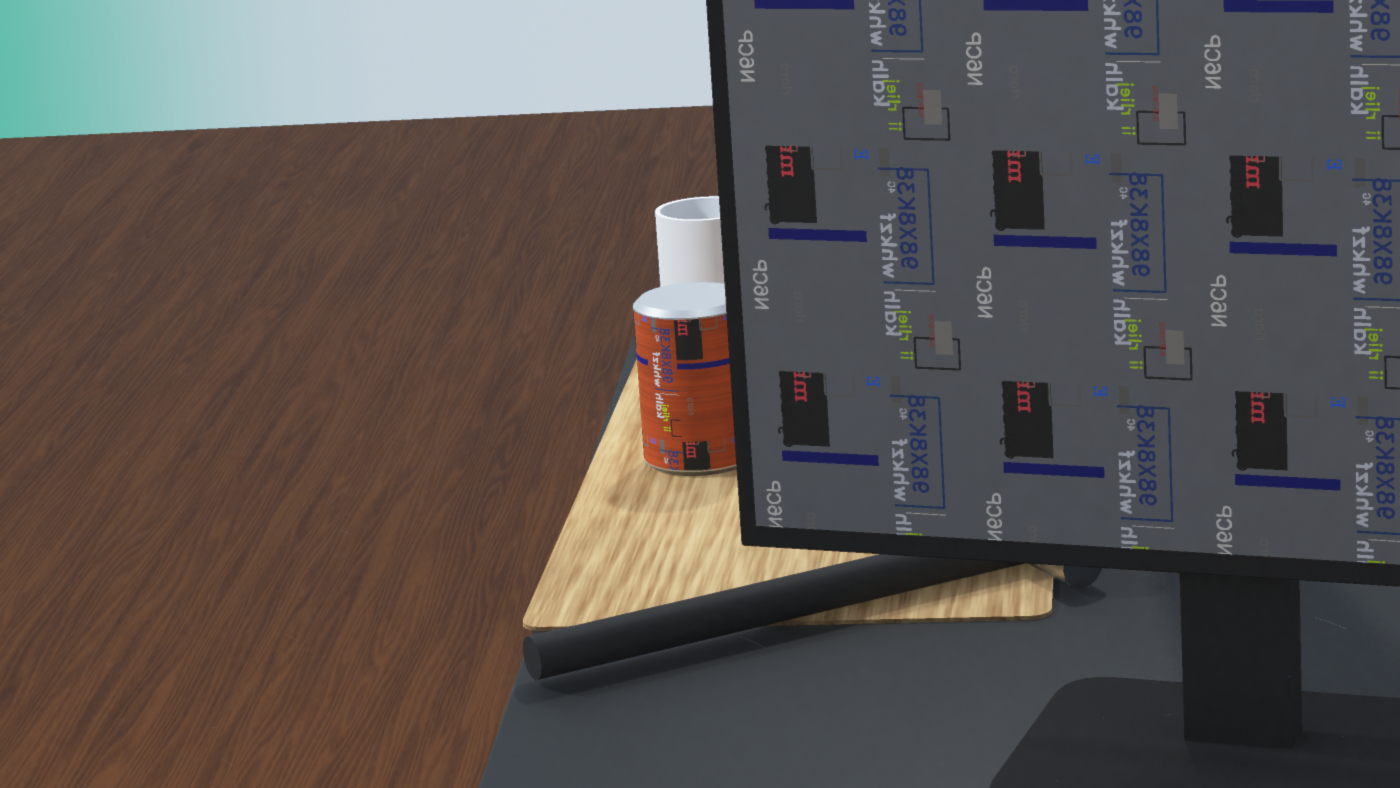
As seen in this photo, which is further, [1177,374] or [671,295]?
[671,295]

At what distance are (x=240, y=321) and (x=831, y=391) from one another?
3.922 m

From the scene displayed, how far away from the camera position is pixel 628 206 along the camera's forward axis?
624.5cm

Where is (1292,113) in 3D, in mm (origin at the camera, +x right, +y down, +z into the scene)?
(279, -132, 1729)

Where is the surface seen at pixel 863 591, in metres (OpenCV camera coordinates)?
(0.093, 0.112, 2.084)

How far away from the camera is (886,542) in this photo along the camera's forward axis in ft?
6.139

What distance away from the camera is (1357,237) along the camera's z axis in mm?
1736

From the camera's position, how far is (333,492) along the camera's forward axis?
4.849m

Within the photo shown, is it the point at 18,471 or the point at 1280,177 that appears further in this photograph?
the point at 18,471

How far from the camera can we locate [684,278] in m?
2.610

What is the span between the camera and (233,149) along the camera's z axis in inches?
270.44

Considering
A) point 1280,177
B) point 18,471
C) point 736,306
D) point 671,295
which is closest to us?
point 1280,177

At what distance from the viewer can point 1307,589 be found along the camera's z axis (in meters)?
2.080

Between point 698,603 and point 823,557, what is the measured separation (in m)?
0.153

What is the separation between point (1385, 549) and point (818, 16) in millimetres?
379

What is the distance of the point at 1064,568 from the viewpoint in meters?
2.090

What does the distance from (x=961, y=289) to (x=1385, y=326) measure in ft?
0.688
